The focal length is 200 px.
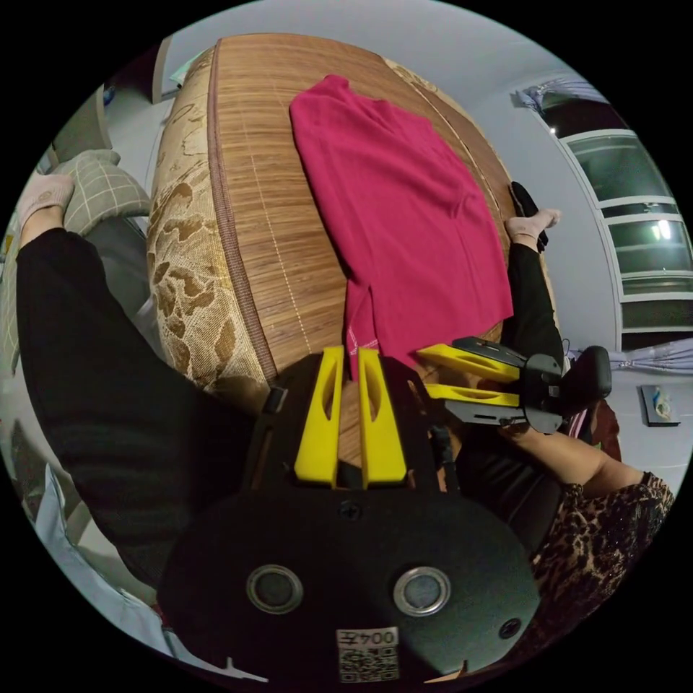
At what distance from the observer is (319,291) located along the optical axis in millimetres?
293

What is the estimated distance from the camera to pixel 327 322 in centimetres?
30.0

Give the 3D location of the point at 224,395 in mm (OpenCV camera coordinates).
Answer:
(-168, 57, 241)

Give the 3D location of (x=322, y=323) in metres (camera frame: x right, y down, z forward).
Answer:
(-0.039, -0.043, 0.296)

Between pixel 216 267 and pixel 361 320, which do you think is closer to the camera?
pixel 216 267

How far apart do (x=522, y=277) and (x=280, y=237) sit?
92.2cm

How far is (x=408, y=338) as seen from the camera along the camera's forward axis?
0.37m

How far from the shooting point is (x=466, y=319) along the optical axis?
1.619 feet

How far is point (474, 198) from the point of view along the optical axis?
521 millimetres

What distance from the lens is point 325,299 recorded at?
29.9cm

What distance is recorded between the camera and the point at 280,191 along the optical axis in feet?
0.84

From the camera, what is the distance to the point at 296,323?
27.5 cm

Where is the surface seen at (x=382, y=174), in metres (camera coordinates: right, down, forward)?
(0.075, -0.397, 0.346)

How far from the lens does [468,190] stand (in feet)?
1.56

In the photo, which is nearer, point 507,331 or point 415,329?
point 415,329

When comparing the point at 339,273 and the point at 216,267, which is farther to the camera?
the point at 339,273

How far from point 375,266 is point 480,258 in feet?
1.63

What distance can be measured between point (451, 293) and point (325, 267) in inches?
13.16

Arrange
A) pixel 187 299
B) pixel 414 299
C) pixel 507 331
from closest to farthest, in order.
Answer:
pixel 187 299
pixel 414 299
pixel 507 331

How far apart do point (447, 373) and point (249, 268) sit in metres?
0.45

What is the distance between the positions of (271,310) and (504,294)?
813 mm

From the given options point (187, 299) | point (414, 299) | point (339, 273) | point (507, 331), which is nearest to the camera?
point (187, 299)

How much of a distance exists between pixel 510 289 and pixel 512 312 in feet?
0.31
